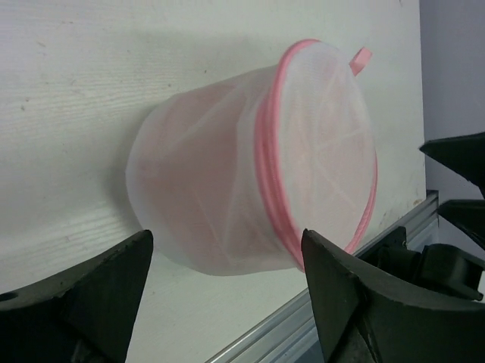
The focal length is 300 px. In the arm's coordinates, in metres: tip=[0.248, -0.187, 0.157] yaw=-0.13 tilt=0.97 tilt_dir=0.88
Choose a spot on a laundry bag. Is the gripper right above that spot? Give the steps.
Laundry bag: at (258, 156)
Going straight down, the gripper lands at: (145, 204)
Error right in the image ≈ 0.023 m
Error up in the image ≈ 0.038 m
Image right, in the arm's axes = (cos(yaw), sin(yaw)) = (cos(-0.13), sin(-0.13)) = (0.992, -0.130)
Image up, in the arm's axes = (-sin(yaw), cos(yaw)) = (0.130, 0.992)
Move = error right · image right + error up · image up = 0.023 · (0.992, -0.130) + 0.038 · (0.130, 0.992) = (0.028, 0.035) m
Target = tip + move = (0.248, -0.187) + (0.028, 0.035) = (0.276, -0.152) m
Length of the move = √(0.028² + 0.035²) = 0.045 m
Lined up (within 0.02 m)? 0.045 ≥ 0.02, so no
